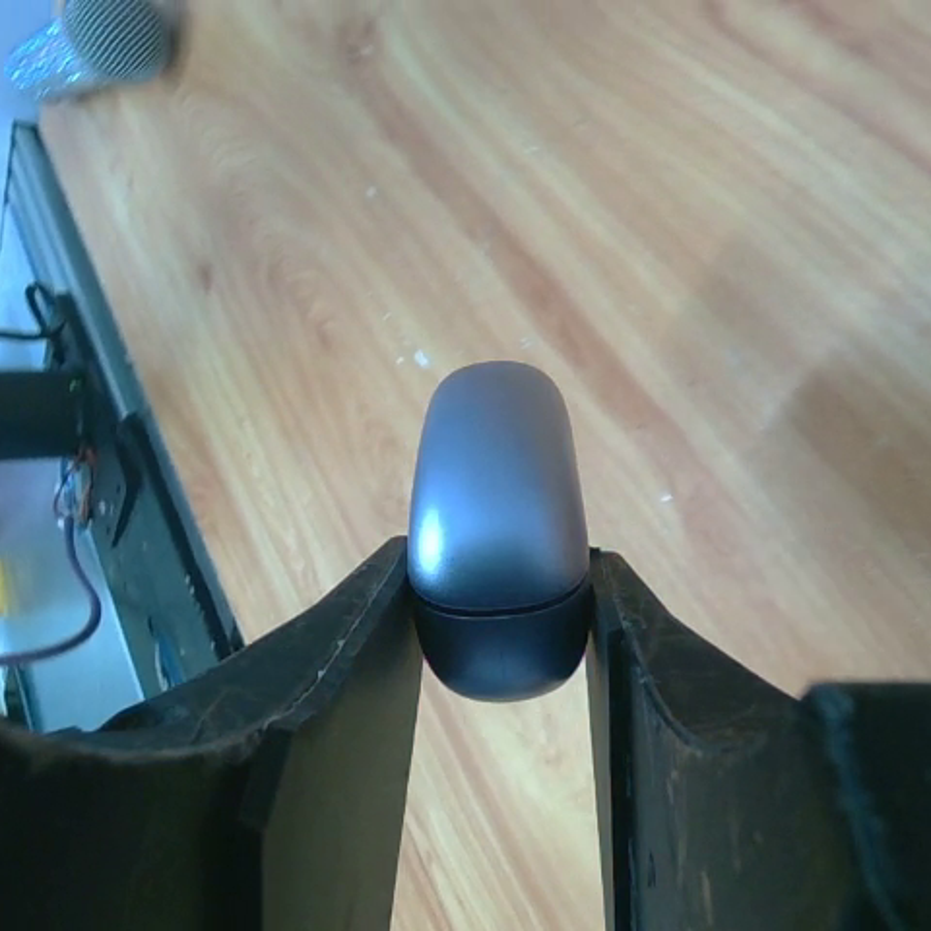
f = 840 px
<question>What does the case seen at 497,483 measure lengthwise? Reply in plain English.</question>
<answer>The estimated length of the case seen at 497,483 is 55mm.</answer>
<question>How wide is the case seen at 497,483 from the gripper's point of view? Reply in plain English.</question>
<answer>For the case seen at 497,483, the width is 26mm.</answer>
